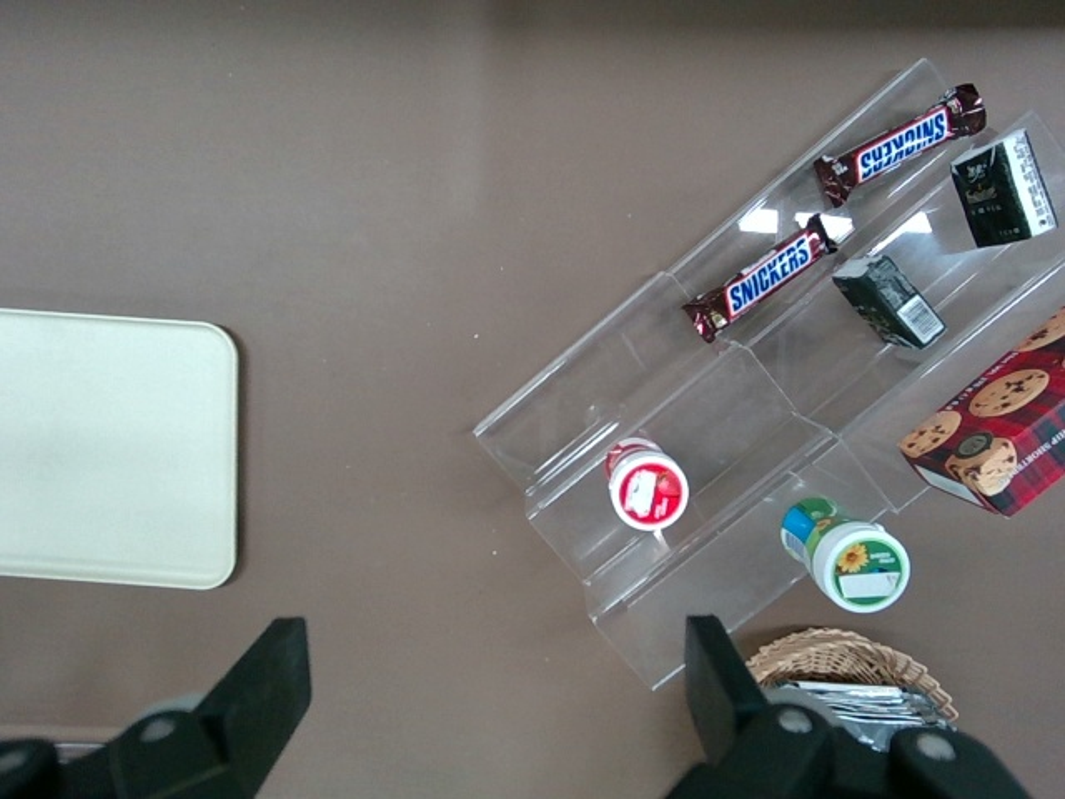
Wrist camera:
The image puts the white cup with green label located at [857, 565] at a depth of 14.8 in.
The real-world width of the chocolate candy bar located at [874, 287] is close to 1.8 in.
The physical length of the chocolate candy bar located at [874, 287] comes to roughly 3.3 in.
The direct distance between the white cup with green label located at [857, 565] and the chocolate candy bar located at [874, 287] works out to 8.5 in.
